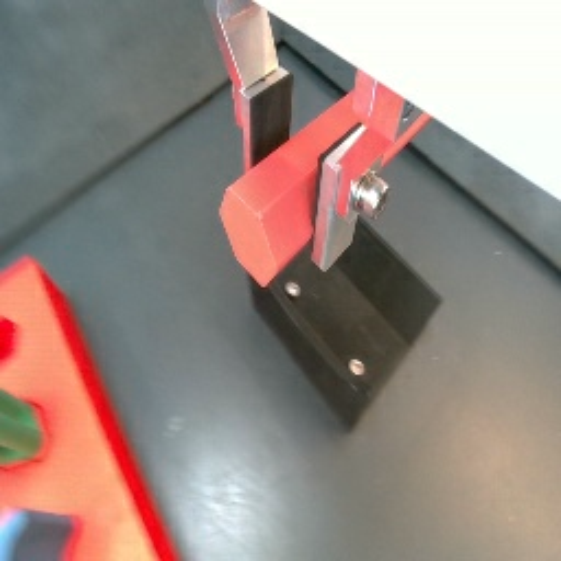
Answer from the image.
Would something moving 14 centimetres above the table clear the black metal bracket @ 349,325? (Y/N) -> Y
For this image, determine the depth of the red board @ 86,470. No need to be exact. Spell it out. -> twenty-two centimetres
